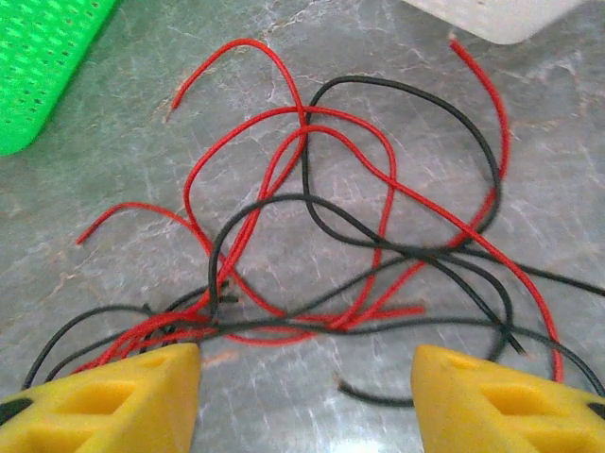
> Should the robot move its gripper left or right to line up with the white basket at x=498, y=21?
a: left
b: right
b
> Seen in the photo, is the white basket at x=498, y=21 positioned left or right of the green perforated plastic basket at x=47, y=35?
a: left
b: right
b
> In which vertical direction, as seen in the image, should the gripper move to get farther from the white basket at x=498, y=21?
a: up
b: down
b
